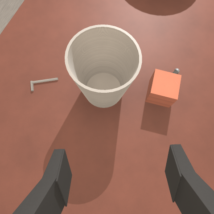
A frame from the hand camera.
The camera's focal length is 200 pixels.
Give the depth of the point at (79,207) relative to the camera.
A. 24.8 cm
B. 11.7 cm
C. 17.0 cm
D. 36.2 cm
A
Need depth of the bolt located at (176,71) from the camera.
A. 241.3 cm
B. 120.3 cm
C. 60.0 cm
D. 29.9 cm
D
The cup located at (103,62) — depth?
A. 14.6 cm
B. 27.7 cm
B
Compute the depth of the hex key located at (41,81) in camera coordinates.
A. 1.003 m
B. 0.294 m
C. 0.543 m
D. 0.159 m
B
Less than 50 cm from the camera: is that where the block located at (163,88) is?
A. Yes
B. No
A
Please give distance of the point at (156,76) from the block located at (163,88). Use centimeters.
1.8 cm.
